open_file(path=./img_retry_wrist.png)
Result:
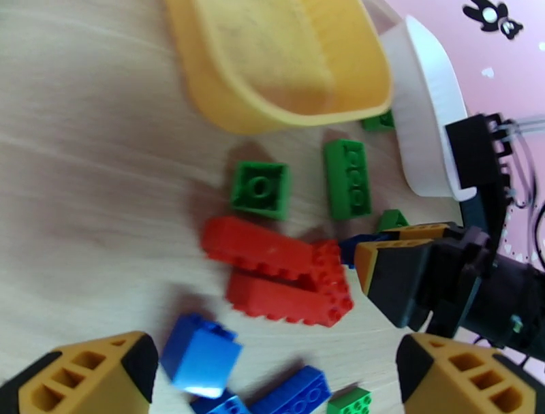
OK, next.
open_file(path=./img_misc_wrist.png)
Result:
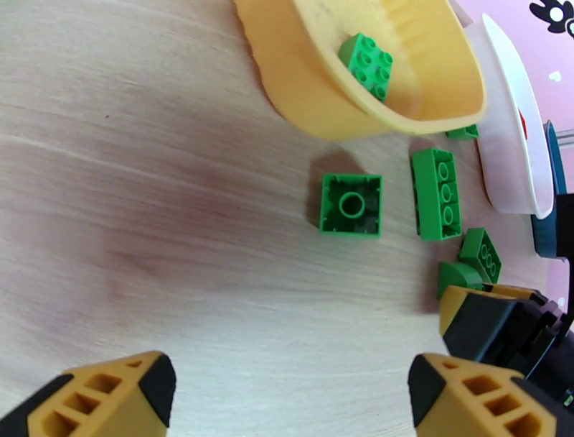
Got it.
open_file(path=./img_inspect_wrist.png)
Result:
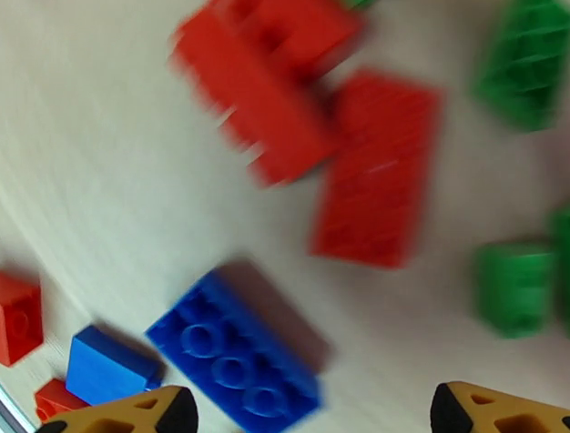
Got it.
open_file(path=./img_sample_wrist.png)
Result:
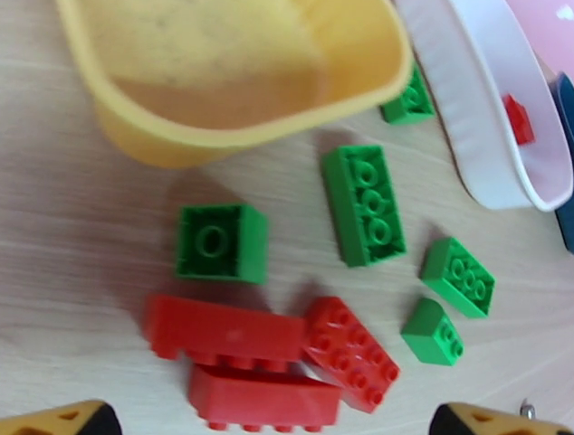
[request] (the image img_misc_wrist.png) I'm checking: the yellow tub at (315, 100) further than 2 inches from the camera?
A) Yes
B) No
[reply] A) Yes
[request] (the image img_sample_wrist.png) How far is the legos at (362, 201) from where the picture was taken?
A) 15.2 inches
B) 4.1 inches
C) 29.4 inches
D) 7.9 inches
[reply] D) 7.9 inches
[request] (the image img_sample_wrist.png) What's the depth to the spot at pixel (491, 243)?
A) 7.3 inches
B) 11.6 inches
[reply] B) 11.6 inches
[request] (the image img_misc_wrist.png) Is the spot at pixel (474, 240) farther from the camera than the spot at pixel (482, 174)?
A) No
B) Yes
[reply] A) No
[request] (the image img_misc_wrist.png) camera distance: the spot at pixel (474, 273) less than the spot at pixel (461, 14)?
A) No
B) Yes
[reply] B) Yes
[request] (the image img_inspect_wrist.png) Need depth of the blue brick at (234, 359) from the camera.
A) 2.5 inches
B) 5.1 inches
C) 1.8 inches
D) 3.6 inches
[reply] B) 5.1 inches
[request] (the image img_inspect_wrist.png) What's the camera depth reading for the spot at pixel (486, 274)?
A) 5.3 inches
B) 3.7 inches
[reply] A) 5.3 inches
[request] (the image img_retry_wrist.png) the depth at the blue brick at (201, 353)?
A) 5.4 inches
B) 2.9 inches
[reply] A) 5.4 inches
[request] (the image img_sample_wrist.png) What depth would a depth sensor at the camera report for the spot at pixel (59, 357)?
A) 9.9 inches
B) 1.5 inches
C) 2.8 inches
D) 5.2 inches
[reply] D) 5.2 inches
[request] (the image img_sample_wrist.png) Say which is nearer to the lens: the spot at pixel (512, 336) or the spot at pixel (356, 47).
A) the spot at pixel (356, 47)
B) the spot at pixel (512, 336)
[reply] A) the spot at pixel (356, 47)
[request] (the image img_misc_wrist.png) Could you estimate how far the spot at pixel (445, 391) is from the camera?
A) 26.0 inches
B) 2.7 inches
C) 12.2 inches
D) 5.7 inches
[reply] B) 2.7 inches
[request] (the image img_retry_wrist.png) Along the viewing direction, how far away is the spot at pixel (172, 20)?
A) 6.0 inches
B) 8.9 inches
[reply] A) 6.0 inches
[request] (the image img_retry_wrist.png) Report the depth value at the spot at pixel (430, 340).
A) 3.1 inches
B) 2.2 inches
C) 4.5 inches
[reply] A) 3.1 inches
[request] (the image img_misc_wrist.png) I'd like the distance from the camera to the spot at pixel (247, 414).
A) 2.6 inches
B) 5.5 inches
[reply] B) 5.5 inches
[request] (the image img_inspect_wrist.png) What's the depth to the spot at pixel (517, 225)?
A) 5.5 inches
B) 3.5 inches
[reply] A) 5.5 inches
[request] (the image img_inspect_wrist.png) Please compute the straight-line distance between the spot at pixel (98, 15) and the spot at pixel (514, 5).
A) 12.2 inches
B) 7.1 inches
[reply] B) 7.1 inches
